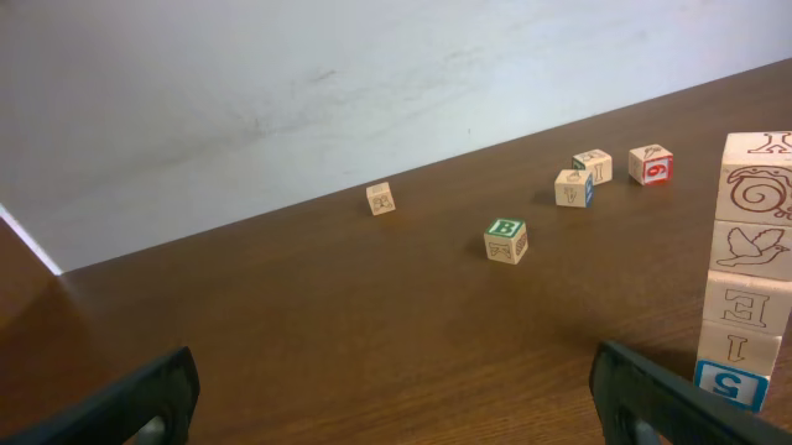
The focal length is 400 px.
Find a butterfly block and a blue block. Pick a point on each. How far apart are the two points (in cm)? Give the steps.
Butterfly block: at (507, 233), depth ≈ 37.3 cm
Blue block: at (738, 385), depth ≈ 21.8 cm
Gap in the image plane ≈ 11.6 cm
Depth gap = 37.3 - 21.8 = 15.5 cm
Straight-line distance = √(gap in the image plane² + depth gap²) = √(11.6² + 15.5²) = 19.4 cm
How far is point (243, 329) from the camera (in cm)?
40.6
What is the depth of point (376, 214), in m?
0.533
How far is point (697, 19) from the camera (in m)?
0.565
